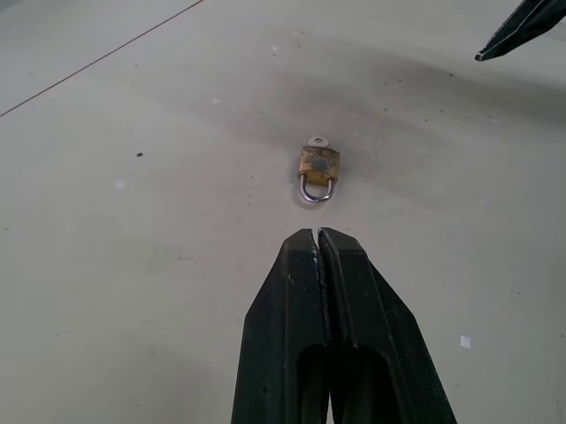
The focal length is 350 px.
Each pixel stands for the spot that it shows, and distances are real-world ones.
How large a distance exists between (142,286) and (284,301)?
105 millimetres

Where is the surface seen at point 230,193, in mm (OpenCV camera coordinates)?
(-28, -11, 189)

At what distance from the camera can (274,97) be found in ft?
0.810

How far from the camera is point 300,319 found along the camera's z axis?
63 mm

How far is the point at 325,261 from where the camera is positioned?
8.0cm

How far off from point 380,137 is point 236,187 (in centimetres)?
10.5

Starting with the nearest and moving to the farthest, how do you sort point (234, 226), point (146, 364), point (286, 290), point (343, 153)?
1. point (286, 290)
2. point (146, 364)
3. point (234, 226)
4. point (343, 153)

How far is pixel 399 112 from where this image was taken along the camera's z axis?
0.251m

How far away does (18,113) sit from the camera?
0.214 metres

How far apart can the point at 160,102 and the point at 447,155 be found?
0.630ft

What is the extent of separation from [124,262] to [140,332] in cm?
3.5

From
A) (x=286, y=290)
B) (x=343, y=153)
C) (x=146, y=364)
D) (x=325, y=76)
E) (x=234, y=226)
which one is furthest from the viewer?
(x=325, y=76)

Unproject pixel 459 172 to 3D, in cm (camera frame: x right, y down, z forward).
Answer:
(11.1, -2.6, 21.8)

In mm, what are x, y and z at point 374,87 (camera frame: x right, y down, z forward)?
(71, -98, 268)

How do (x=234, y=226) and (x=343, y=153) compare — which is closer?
(x=234, y=226)

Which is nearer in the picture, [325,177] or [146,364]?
[146,364]

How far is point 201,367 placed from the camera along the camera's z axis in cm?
12.9

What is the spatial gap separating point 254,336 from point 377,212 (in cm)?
14.4

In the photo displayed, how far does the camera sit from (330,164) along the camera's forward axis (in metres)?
0.200

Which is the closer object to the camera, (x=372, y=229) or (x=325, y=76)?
(x=372, y=229)

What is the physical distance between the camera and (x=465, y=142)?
23.7 centimetres

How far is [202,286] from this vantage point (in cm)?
15.3

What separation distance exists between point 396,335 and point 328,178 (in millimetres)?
143
